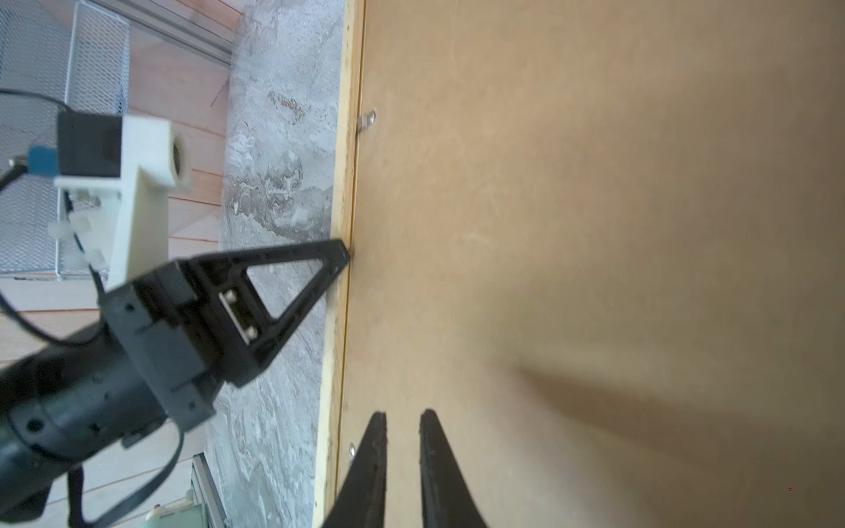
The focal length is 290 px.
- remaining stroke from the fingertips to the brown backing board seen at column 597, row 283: 1.9 cm
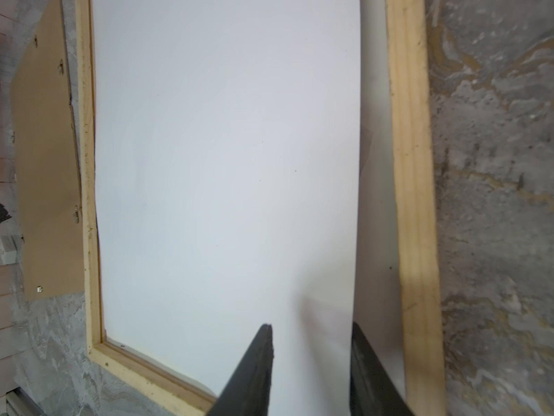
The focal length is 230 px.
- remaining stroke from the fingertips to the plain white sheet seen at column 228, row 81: 9.2 cm
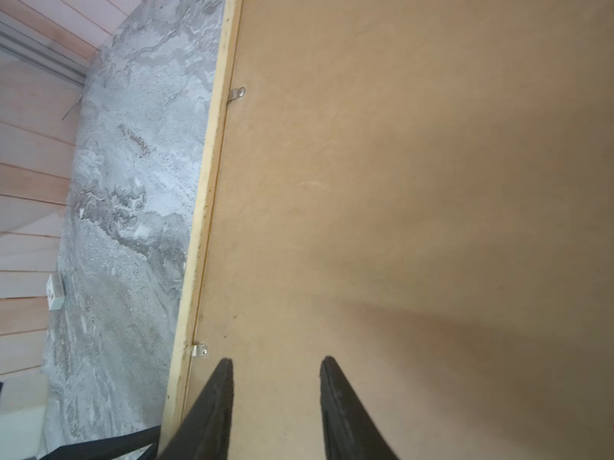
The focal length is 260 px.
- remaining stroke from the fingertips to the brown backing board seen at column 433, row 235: 4.2 cm
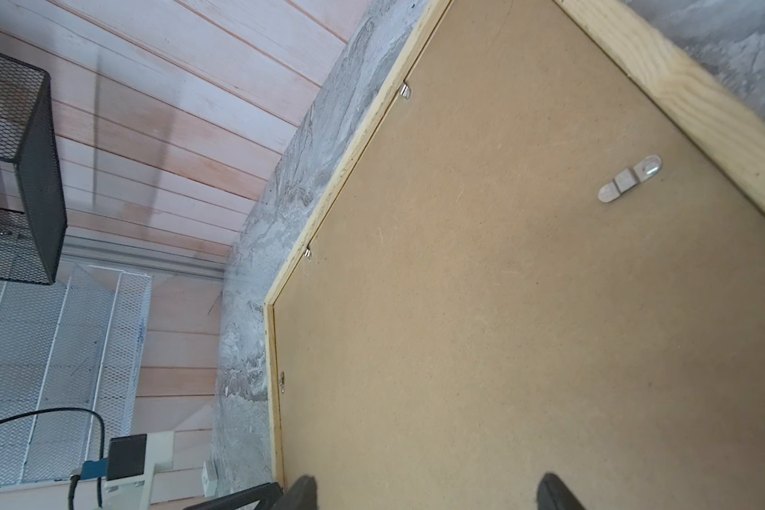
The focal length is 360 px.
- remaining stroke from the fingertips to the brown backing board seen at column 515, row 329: 8.9 cm
